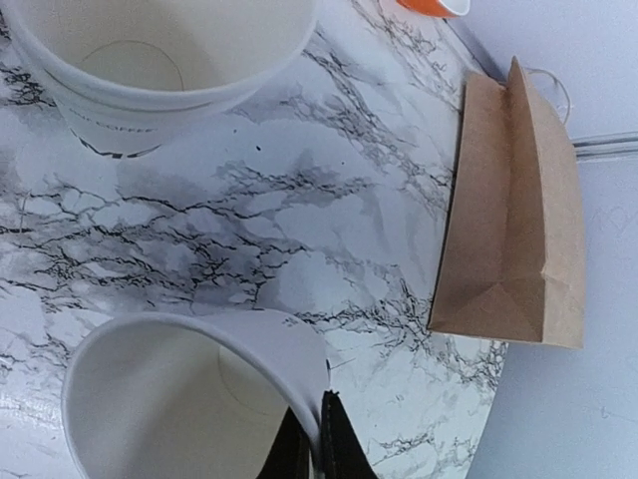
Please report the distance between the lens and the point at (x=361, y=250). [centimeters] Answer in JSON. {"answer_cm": 26.5}
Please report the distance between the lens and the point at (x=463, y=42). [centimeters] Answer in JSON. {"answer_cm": 38.4}
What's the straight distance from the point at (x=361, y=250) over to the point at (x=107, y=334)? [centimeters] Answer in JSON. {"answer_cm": 20.5}
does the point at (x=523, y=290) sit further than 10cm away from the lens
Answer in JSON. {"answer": true}
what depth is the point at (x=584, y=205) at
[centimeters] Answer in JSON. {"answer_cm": 47.6}
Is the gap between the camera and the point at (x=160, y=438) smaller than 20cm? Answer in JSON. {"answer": true}
